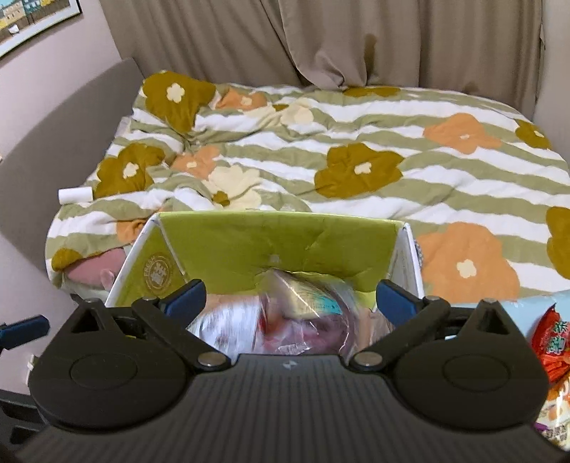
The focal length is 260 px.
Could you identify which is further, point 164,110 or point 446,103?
point 164,110

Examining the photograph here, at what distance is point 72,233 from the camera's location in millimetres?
577

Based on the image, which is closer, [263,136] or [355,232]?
[355,232]

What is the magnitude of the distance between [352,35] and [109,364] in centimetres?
119.8

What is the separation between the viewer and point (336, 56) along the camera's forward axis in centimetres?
98.8

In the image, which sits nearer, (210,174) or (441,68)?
(210,174)

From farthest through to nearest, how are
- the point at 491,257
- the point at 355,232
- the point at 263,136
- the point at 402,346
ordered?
the point at 263,136 > the point at 491,257 > the point at 355,232 > the point at 402,346

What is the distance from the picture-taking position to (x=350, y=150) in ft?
2.478

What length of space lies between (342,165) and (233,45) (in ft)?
2.865

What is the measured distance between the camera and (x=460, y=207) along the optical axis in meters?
0.564

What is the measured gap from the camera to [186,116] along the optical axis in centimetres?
90.6

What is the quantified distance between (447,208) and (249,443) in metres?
0.666

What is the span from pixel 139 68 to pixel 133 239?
3.626ft

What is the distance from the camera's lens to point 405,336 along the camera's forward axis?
0.065m

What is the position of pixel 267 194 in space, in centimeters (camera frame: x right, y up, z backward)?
(-5.4, 6.1, -67.5)

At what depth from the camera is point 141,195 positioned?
0.699 metres

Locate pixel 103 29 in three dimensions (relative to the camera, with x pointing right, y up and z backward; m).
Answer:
(-1.002, 1.025, -0.879)

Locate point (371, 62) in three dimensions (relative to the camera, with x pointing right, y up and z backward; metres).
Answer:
(0.361, 0.679, -0.972)

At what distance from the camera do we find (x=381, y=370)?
0.053m

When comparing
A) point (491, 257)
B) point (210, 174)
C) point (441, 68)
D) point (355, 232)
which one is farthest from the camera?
point (441, 68)

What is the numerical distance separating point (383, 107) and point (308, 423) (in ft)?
3.197

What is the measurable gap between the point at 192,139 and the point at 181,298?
0.963m

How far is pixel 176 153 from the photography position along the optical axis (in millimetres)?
920
